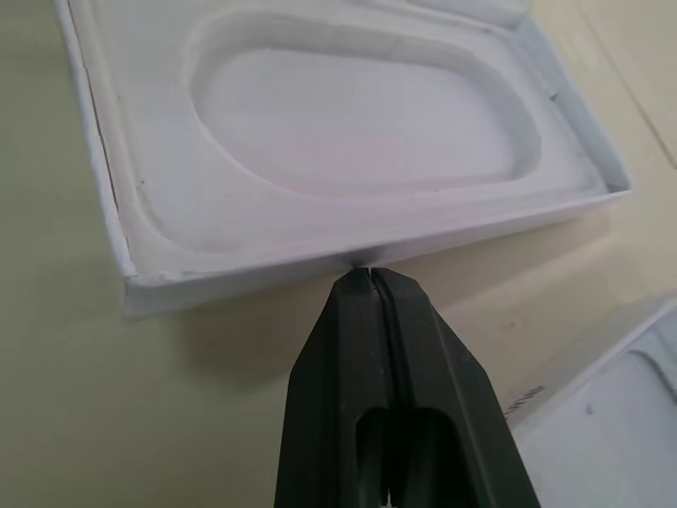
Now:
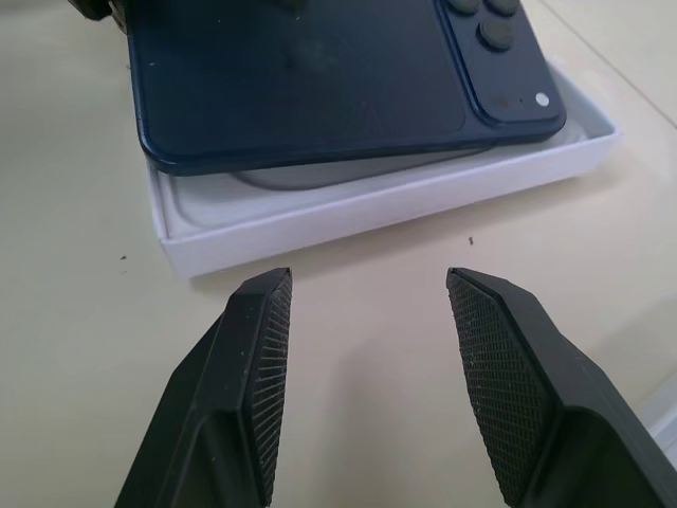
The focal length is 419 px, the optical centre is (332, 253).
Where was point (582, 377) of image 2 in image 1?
on the gripper
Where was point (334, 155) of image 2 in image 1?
moved
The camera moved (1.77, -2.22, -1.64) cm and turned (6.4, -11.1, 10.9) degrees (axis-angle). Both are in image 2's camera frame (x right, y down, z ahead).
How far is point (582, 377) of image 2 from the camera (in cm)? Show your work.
Match in image 1: it moves with the camera, so can't triangulate
Estimated depth ~ 6.1 cm
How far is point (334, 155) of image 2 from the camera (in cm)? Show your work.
Match in image 1: it moved, so can't triangulate
Estimated depth ~ 13.6 cm
